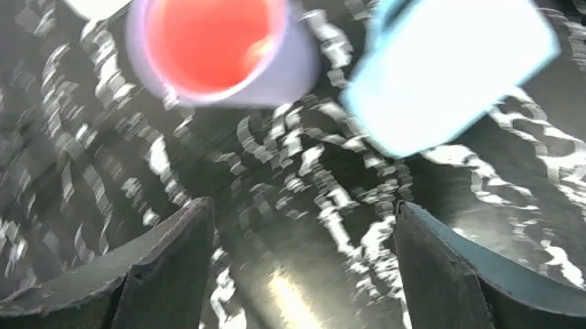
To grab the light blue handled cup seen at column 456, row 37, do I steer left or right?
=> Right.
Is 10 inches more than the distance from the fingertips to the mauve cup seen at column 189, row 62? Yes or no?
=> Yes.
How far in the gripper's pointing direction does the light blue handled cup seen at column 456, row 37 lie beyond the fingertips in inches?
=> 5.4 inches.
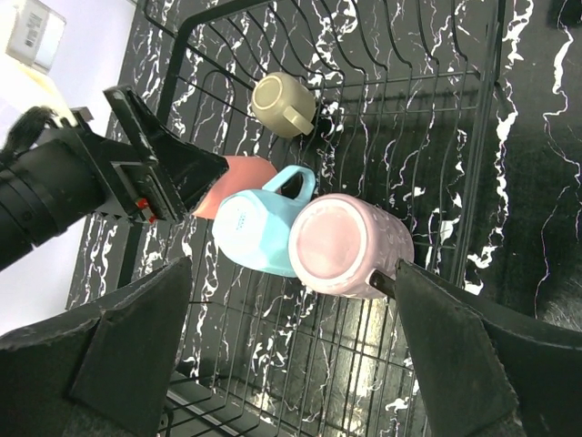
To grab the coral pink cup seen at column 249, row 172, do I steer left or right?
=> Left.
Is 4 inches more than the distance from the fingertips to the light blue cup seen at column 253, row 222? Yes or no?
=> No.
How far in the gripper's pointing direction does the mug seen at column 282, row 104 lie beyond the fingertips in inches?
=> 10.5 inches.
